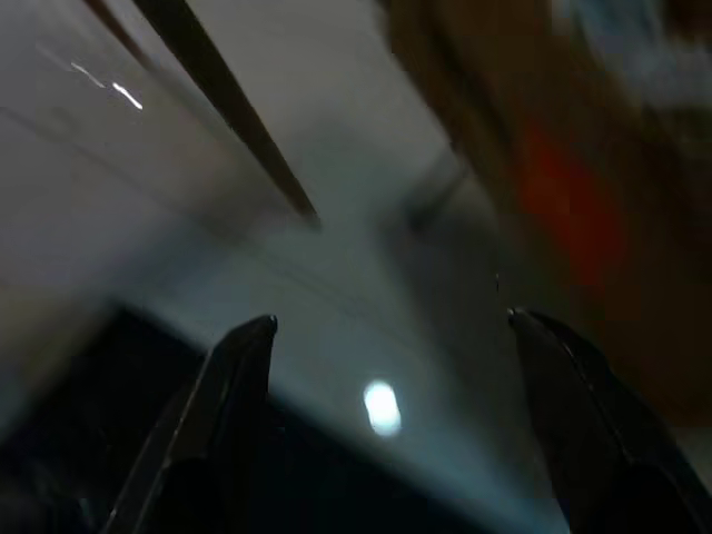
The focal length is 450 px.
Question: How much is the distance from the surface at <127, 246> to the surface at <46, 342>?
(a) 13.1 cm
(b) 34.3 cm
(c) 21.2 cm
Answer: c

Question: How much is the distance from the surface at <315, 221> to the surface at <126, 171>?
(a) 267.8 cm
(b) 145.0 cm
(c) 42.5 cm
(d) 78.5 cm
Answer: c

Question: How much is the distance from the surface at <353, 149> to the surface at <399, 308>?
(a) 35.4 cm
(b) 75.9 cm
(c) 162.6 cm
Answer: a

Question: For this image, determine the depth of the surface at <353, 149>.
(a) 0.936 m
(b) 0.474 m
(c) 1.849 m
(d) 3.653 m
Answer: a

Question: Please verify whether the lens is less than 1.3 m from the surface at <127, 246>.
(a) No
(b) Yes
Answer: b

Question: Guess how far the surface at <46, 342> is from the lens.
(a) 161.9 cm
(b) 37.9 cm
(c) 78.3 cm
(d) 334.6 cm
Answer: c

